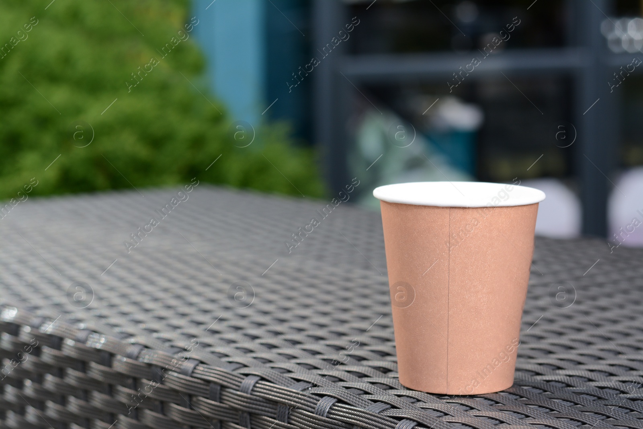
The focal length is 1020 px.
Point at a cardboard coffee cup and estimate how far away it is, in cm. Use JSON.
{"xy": [458, 280], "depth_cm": 46.1}
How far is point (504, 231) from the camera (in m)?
0.460
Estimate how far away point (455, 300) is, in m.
0.463
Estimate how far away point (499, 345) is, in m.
0.470
